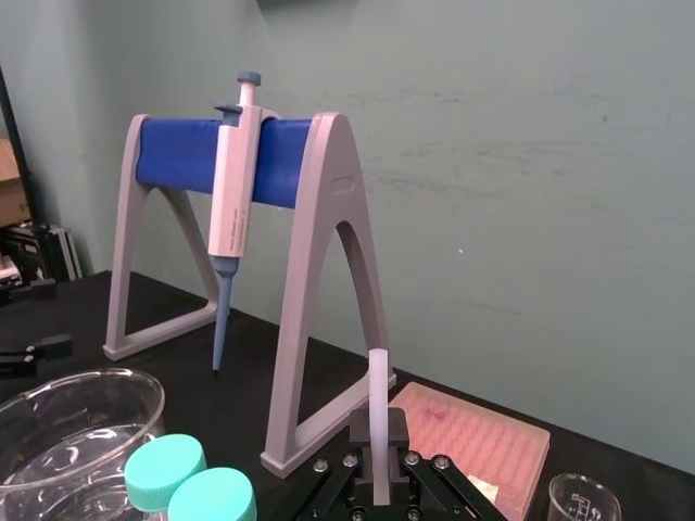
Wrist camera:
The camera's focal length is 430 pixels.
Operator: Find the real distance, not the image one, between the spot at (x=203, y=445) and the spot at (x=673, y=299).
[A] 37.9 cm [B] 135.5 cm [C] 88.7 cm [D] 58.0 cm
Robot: D
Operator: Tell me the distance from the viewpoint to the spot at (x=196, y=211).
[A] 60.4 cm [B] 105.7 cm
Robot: B
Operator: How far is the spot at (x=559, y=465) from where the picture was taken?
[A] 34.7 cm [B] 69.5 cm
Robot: A
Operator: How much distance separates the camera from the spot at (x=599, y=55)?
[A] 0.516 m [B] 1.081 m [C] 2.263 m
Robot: A
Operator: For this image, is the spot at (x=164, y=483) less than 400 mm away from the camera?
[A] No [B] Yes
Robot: B
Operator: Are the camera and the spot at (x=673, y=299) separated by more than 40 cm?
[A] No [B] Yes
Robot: B
